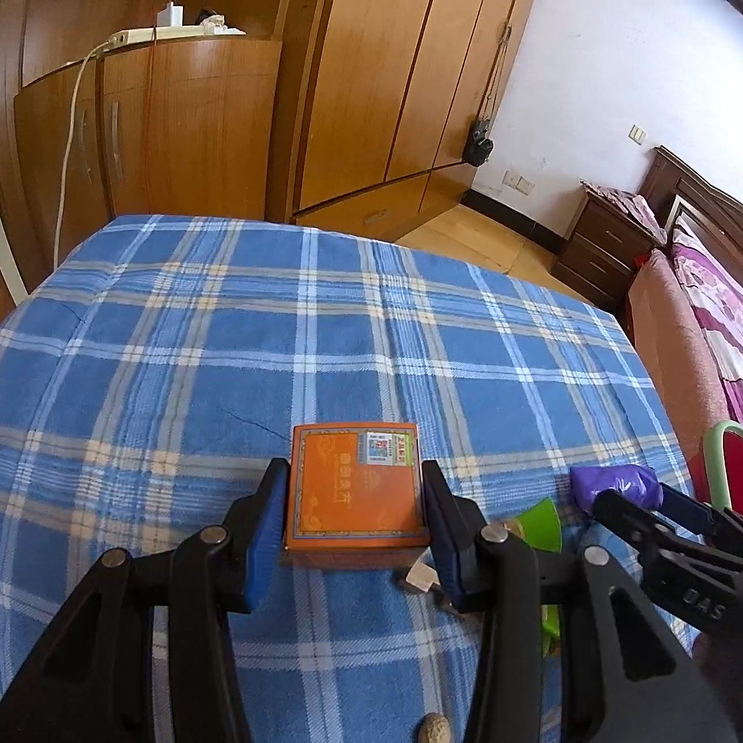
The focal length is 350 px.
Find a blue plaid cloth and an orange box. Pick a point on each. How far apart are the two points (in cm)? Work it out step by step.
Blue plaid cloth: pixel (248, 342), depth ≈ 19.8 cm
Orange box: pixel (356, 491), depth ≈ 10.2 cm
Difference across the image ≈ 8.4 cm
Depth difference = 19.8 - 10.2 = 9.6 cm
Straight-line distance = √(difference across the image² + depth difference²) = √(8.4² + 9.6²) = 12.8 cm
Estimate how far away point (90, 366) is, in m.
0.162
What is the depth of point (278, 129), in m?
0.579
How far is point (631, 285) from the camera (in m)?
1.272
